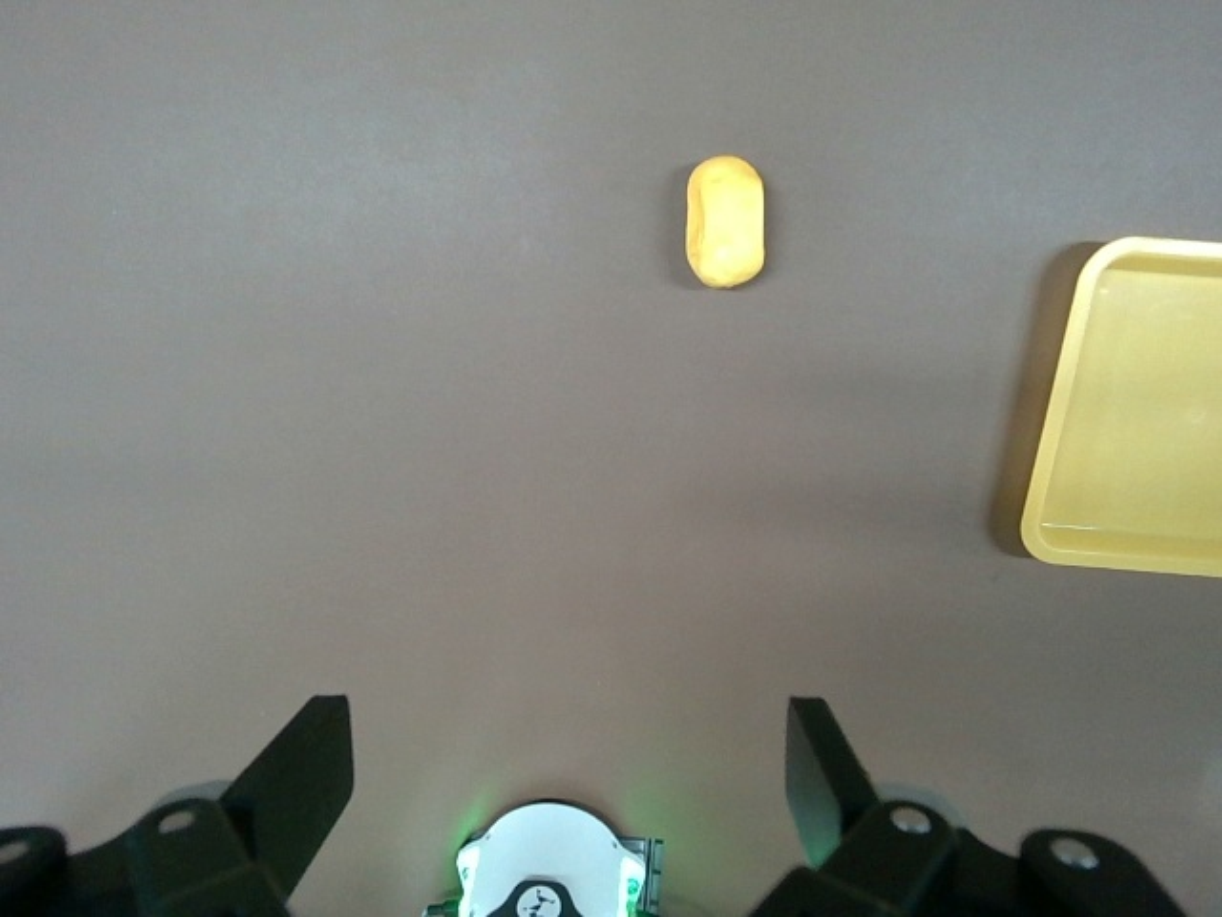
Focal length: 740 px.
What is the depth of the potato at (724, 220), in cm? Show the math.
Actual size ≈ 9.1 cm
Edge pixels: (724, 155), (724, 287)
Size in pixels = 287 - 155 = 132 px
Depth = focal length · actual size / size in pixels = 740 · 9.1 / 132 = 51.0 cm
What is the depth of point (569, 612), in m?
0.655
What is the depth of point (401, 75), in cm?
54.6
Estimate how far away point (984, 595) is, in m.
0.634
